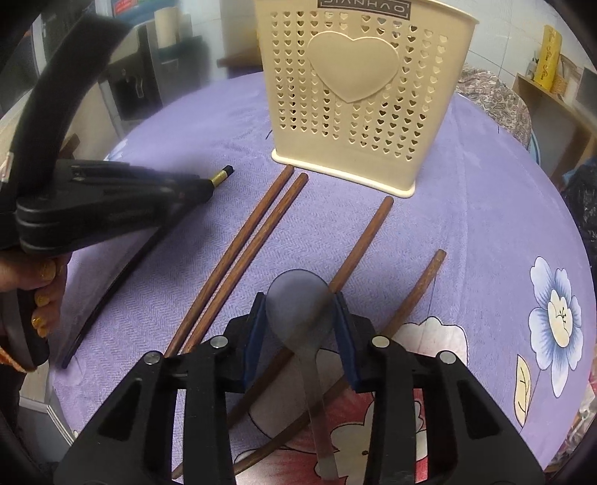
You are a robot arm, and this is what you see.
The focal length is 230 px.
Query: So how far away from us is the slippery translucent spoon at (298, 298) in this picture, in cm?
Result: The camera is 11.7cm from the slippery translucent spoon at (298, 298).
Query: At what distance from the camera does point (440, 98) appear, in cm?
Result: Approximately 9.8cm.
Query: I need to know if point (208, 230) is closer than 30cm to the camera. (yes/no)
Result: Yes.
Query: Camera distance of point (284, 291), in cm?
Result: Close to 12.0cm.
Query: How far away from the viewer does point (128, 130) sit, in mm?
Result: Depth: 752mm.
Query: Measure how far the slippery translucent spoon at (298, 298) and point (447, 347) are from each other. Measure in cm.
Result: The distance is about 9.7cm.
